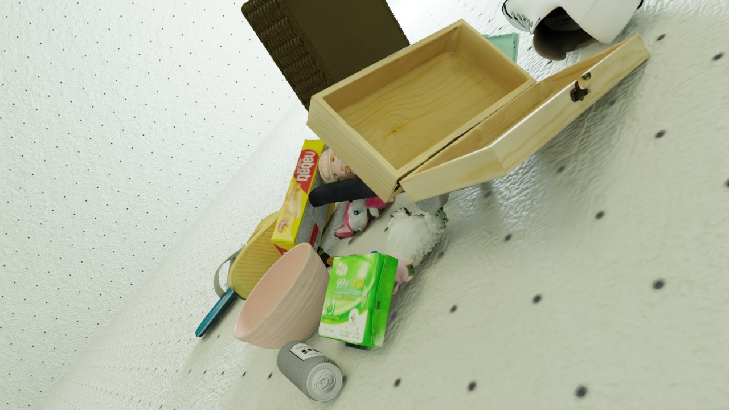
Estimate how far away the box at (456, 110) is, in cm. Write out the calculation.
Opposite edges: (354, 177), (638, 37)
Real size parallel to the image plane ~ 32.2 cm
Apparent size = sqrt((638 - 354)**2 + (177 - 37)**2) = 317 px
Focal length ~ 520 px
Distance from the camera = focal length * real size / apparent size = 520 * 32.2 / 317 = 52.8 cm
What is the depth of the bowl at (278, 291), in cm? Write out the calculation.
Opposite edges: (308, 243), (239, 340)
Real size parallel to the image plane ~ 15.7 cm
Apparent size = sqrt((308 - 239)**2 + (340 - 243)**2) = 119 px
Distance from the camera = focal length * real size / apparent size = 520 * 15.7 / 119 = 68.6 cm
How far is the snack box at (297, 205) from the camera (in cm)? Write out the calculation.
Opposite edges: (322, 141), (283, 254)
Real size parallel to the image plane ~ 19.5 cm
Apparent size = sqrt((322 - 283)**2 + (254 - 141)**2) = 120 px
Distance from the camera = focal length * real size / apparent size = 520 * 19.5 / 120 = 84.5 cm
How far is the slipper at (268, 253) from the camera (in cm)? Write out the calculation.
Opposite edges: (235, 293), (333, 204)
Real size parallel to the image plane ~ 23.0 cm
Apparent size = sqrt((333 - 235)**2 + (293 - 204)**2) = 132 px
Distance from the camera = focal length * real size / apparent size = 520 * 23.0 / 132 = 90.6 cm
